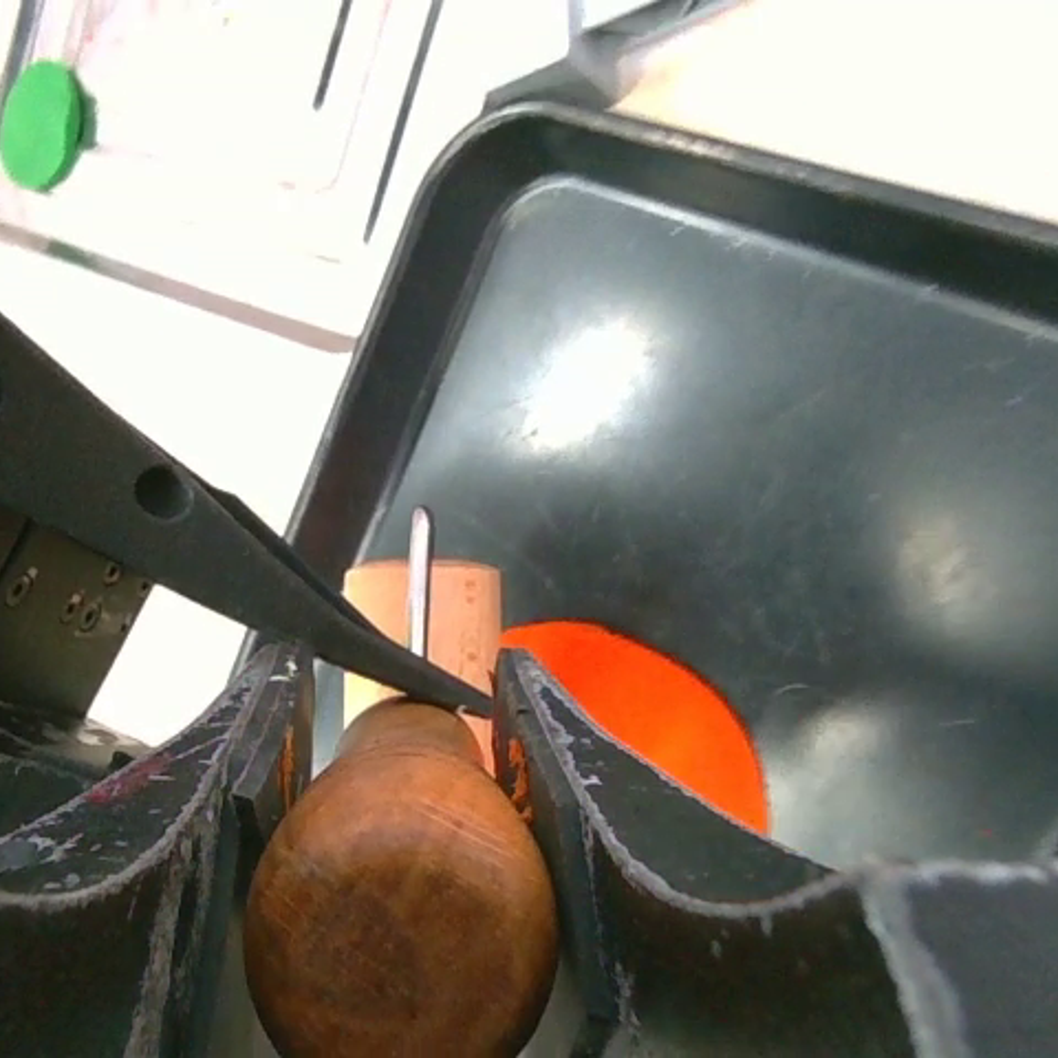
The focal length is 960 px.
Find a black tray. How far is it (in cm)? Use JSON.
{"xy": [851, 430], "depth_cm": 23.9}
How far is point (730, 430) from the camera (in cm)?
25.8
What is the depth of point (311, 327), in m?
0.35
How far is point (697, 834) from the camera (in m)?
0.08
